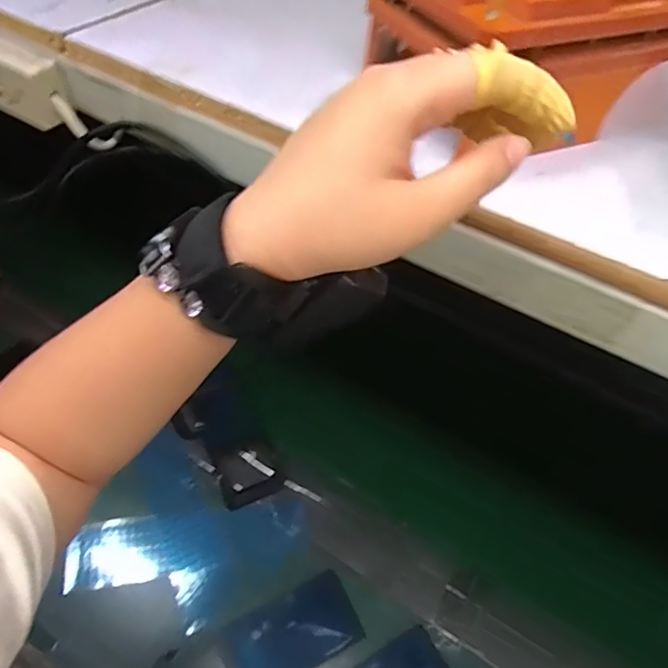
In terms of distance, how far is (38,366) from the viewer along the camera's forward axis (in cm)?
26.2

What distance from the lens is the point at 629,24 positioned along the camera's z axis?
0.32 meters

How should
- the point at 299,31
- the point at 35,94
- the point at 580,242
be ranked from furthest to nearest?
the point at 299,31 → the point at 35,94 → the point at 580,242

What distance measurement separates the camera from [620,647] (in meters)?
0.56

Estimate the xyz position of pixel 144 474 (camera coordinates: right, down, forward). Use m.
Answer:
(-0.251, 0.187, 0.662)

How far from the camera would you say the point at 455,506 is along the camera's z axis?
2.140 feet

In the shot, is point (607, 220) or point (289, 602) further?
point (289, 602)

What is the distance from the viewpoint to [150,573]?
1.905 feet

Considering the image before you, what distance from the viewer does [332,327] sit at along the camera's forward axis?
66.1cm

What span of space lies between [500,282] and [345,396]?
36.8cm

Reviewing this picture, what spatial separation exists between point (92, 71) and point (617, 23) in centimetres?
37.2

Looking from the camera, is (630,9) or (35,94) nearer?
(630,9)

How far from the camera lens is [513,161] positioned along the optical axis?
199 millimetres

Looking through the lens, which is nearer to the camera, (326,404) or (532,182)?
(532,182)

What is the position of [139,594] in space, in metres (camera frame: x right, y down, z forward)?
(-0.222, 0.297, 0.568)

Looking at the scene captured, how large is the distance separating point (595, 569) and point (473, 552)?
13.2 cm

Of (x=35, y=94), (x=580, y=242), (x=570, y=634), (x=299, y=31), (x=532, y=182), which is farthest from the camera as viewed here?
(x=570, y=634)

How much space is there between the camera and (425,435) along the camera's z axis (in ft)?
2.22

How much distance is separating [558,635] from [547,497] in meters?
0.15

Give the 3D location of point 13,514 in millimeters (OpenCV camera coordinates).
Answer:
(-144, 81, 221)

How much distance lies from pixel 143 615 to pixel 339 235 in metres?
0.55

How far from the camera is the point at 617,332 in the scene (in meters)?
0.30

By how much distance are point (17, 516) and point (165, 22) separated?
1.320 ft
